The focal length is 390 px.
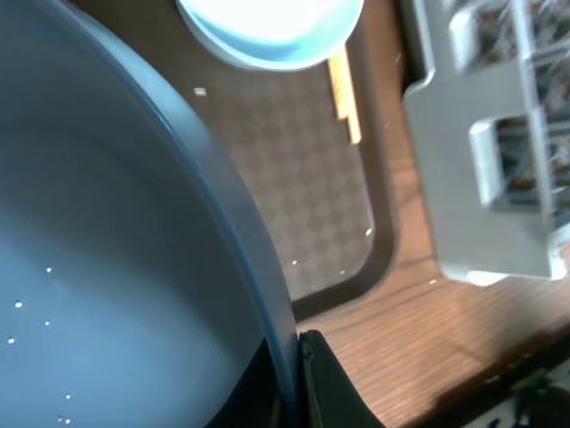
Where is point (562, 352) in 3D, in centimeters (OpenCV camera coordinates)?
(27.7, 13.8, 37.7)

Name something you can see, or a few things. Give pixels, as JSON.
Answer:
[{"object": "blue dish", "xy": [48, 238]}]

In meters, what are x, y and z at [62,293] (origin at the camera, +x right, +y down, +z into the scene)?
(-0.080, 0.028, 0.138)

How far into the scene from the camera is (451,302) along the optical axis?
0.342 m

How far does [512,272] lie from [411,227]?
0.265ft

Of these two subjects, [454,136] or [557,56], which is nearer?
[454,136]

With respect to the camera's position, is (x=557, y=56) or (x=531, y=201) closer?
(x=531, y=201)

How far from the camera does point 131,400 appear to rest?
5.54 inches

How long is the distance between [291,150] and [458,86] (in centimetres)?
12.0

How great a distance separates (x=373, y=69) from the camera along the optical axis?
0.963ft

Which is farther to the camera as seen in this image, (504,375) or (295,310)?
(504,375)

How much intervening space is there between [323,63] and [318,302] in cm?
17.2

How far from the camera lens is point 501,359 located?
37.2 centimetres

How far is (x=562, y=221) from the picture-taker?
24.7 cm

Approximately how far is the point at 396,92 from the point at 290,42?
3.78 inches

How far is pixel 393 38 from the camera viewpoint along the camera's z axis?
300mm

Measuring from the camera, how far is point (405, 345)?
12.80 inches

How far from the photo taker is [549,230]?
237 millimetres
